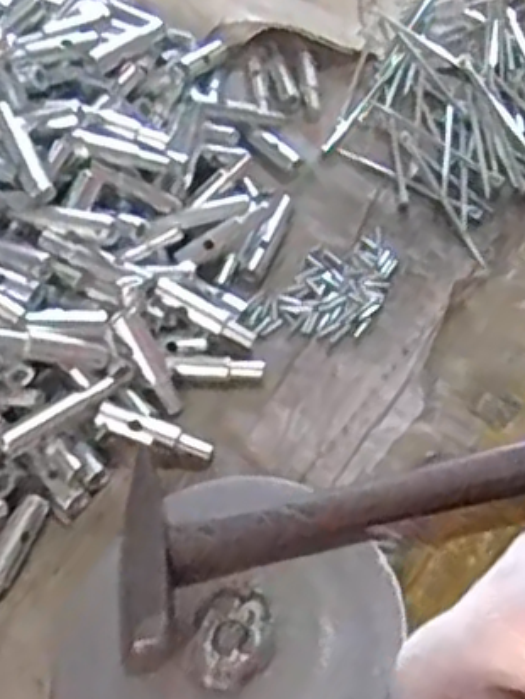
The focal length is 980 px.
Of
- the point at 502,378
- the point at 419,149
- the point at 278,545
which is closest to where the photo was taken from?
the point at 278,545

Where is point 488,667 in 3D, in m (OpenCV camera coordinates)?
(0.073, 0.102, 0.321)

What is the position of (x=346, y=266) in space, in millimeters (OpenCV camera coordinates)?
(41, -41, 479)

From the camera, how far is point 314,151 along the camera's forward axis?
52.0 centimetres

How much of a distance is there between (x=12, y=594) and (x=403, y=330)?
0.199 metres

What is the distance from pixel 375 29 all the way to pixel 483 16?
6.5 cm

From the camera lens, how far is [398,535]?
15.98 inches

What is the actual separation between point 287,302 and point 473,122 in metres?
0.150

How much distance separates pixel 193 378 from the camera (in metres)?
0.451

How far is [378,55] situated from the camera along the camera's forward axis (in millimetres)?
559

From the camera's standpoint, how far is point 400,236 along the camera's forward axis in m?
0.487

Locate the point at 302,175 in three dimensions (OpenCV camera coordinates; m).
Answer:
(0.021, -0.093, 0.515)

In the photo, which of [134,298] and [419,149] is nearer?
[134,298]

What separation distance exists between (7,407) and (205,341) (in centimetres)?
8.9

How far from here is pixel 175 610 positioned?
0.392 meters

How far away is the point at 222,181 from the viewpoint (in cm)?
49.3

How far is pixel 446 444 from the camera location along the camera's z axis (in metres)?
0.422

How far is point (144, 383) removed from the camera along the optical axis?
441 mm

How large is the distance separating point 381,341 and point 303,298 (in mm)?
44

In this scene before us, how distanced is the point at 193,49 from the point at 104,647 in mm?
320

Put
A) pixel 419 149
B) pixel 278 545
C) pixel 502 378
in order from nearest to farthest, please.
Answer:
pixel 278 545 < pixel 502 378 < pixel 419 149

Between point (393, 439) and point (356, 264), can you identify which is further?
point (356, 264)
